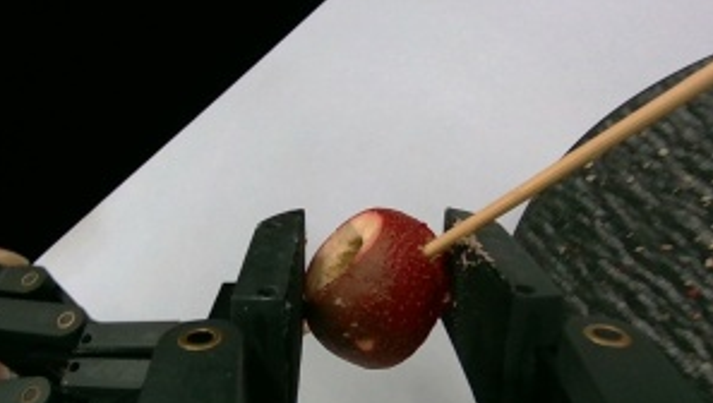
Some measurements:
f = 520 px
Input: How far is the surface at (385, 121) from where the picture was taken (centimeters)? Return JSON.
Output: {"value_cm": 30}
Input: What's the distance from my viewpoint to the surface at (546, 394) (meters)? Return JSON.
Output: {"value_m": 0.08}
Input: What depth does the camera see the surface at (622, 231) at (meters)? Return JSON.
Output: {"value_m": 0.17}
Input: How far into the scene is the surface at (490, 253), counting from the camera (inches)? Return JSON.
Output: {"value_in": 3}
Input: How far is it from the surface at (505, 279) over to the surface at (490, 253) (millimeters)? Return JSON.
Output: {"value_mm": 10}
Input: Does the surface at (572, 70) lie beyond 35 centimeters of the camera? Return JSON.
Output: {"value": false}
